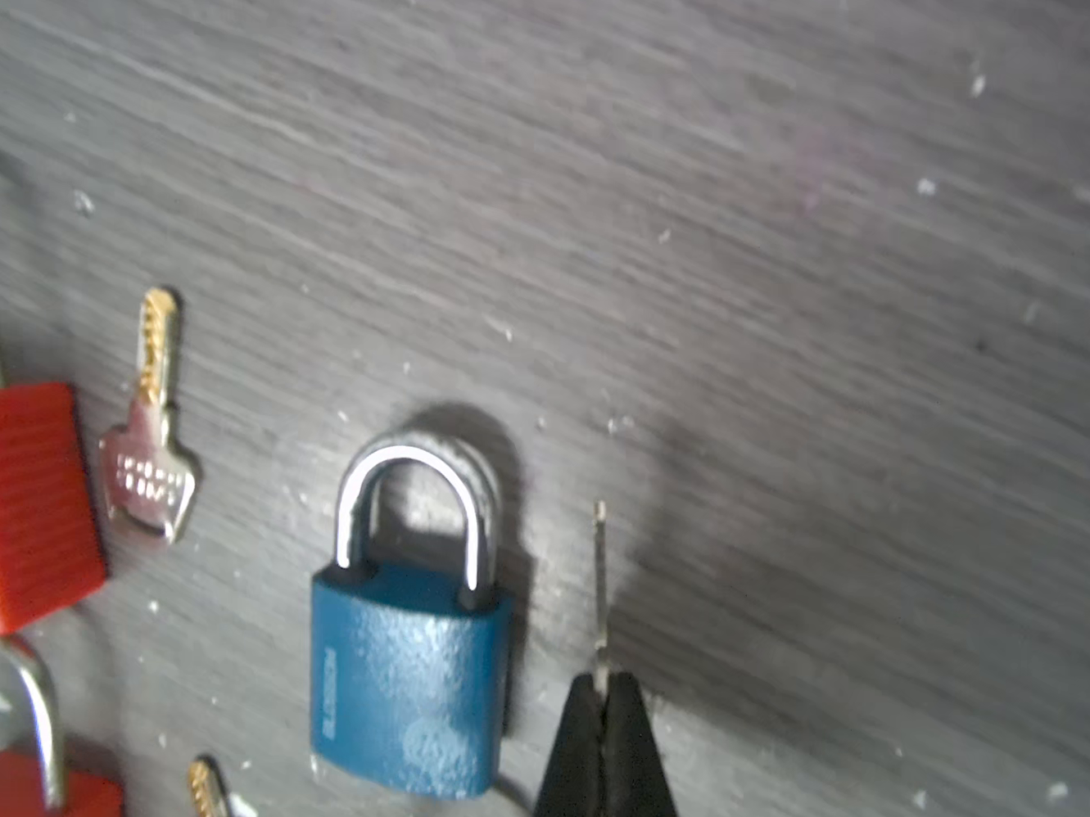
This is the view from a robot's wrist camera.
I'm about to grab the blue padlock. How wide is it?
Answer:
36mm
Which is the far one, the thin key seen at (199, 778) or the blue padlock?
Answer:
the thin key
The blue padlock — how long is it?
Answer:
63mm
